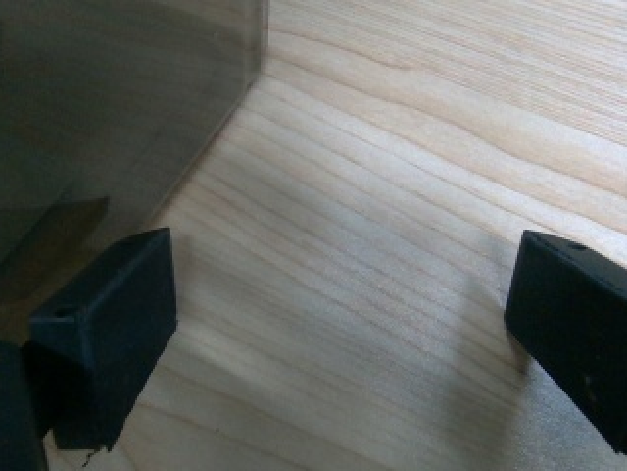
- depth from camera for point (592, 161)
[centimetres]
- Depth: 12.5cm.
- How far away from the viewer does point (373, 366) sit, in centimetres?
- 9.7cm, roughly.
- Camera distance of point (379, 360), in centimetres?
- It's roughly 9.7cm from the lens.
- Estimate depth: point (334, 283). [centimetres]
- Roughly 10.6cm.
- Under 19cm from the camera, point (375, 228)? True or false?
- True
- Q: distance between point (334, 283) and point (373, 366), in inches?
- It comes to 0.8in.
